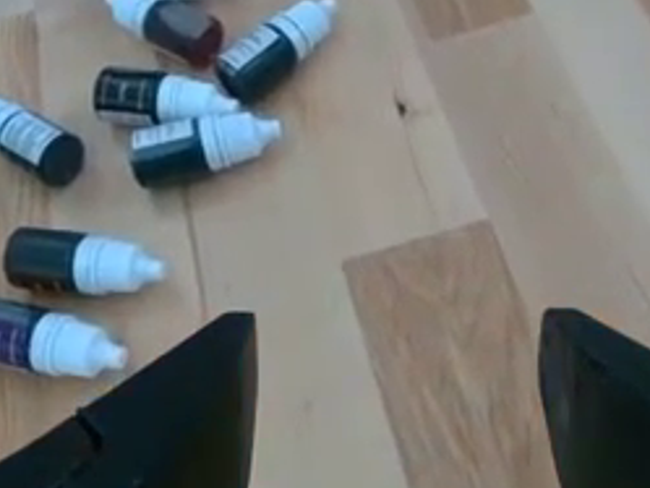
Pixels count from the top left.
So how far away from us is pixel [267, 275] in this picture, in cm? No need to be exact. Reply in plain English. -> The range from the camera to pixel [267, 275] is 26 cm.
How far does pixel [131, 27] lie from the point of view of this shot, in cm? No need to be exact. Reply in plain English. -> The distance from the camera to pixel [131, 27] is 30 cm.
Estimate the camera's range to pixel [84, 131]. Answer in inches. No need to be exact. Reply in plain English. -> Pixel [84, 131] has a depth from the camera of 12 in.
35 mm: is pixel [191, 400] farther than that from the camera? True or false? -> true
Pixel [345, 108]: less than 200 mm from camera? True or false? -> false
